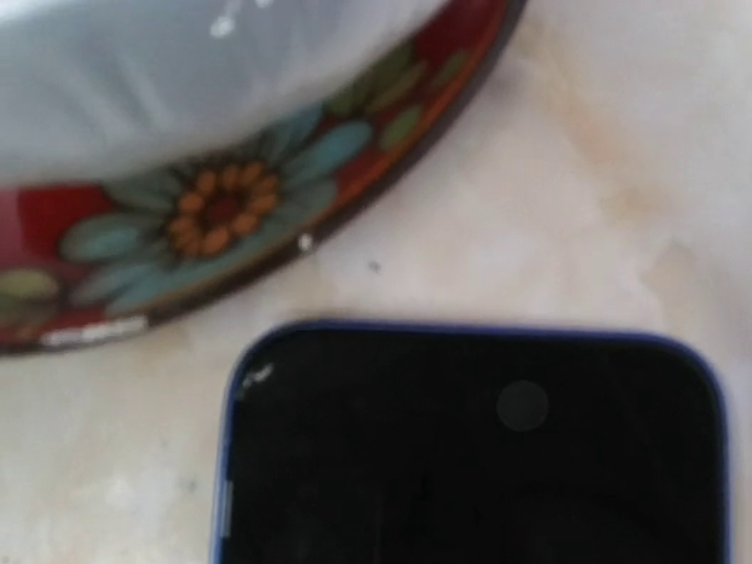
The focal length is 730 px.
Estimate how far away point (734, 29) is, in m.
0.116
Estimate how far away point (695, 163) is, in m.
0.111
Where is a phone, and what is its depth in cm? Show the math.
Pixel: (453, 504)
Endpoints: (215, 502), (728, 502)
Apparent size = 728 − 215 = 513 px
Real size ≈ 6.9 cm
Depth = focal length × real size ÷ apparent size = 730 × 6.9 ÷ 513 = 9.8 cm
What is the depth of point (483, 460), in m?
0.093
